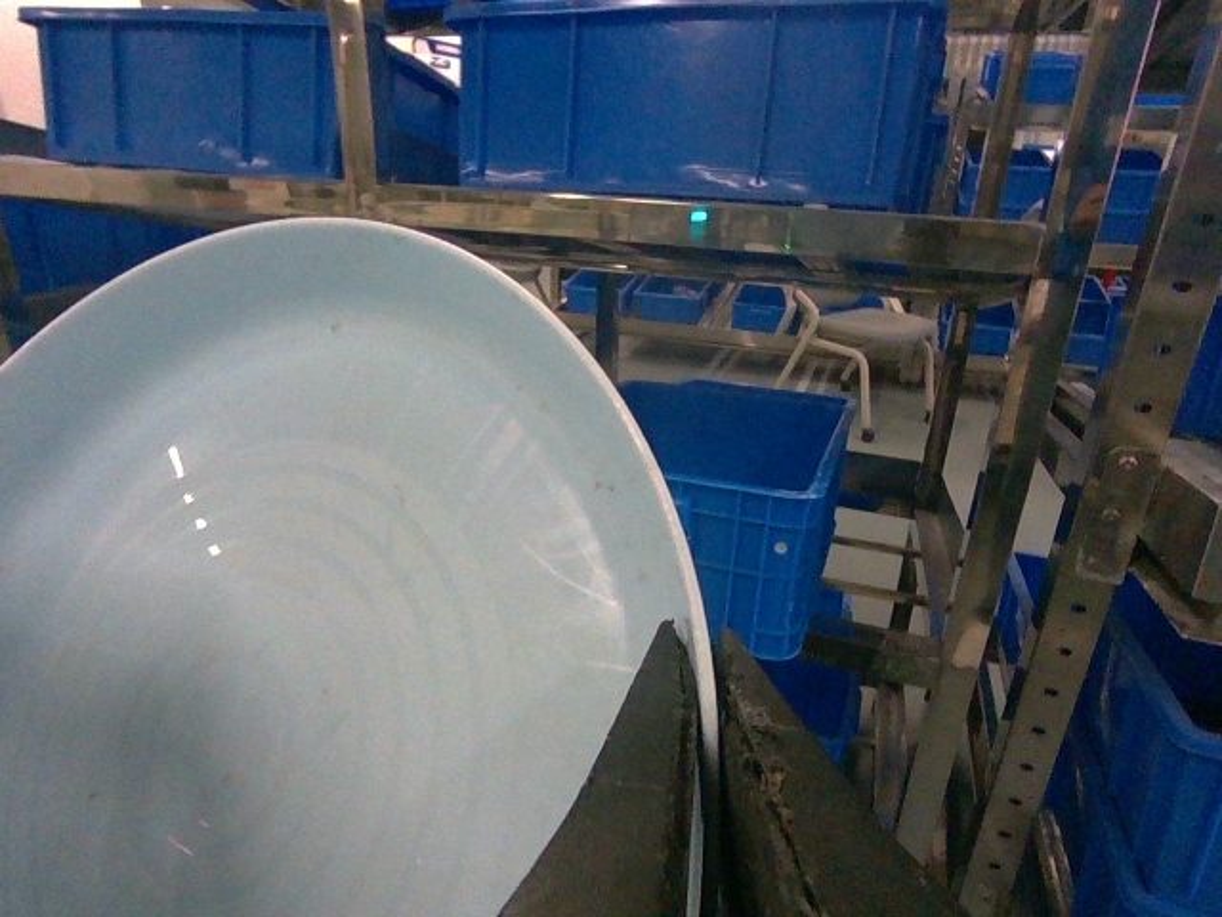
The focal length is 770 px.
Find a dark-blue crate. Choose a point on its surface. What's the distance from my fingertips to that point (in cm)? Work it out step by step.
Where the fingertips would meet: pixel (690, 649), depth ≈ 10.1 cm
Dark-blue crate: pixel (600, 96), depth ≈ 74.4 cm
Ahead = object depth − fingertip depth = 74.4 − 10.1 = 64.3 cm
Right of the fingertips ≈ -3.0 cm
Down from the fingertips ≈ -39.3 cm
Straight-line distance = √(ahead² + right² + down²) = √(64.3² + (-3.0)² + (-39.3)²) = 75.4 cm
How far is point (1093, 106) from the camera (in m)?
0.615
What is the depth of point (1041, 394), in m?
0.677
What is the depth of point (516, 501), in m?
0.119
